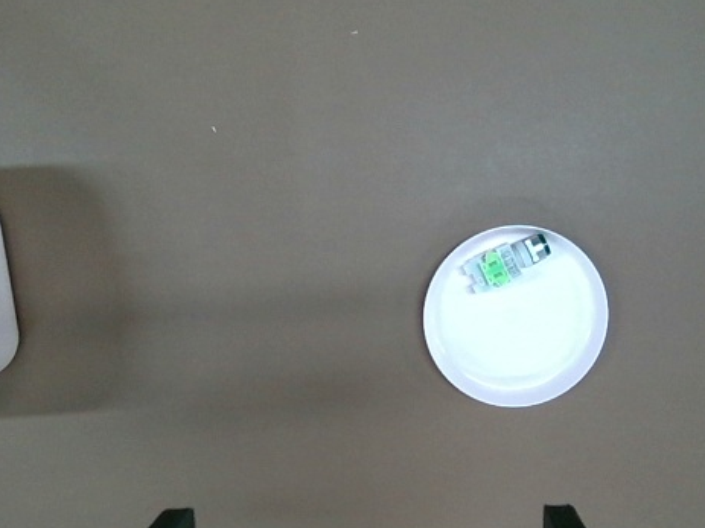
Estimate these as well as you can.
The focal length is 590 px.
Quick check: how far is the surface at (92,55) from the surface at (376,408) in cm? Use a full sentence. Going straight from the surface at (92,55) to the surface at (376,408) covers 45.5 cm.
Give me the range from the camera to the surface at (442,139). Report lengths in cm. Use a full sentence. From the viewpoint of this photo, the surface at (442,139) is 58.7 cm away.
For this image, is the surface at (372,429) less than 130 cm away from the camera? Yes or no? yes
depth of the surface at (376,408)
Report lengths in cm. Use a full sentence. The z-distance from the camera to the surface at (376,408) is 61.4 cm.
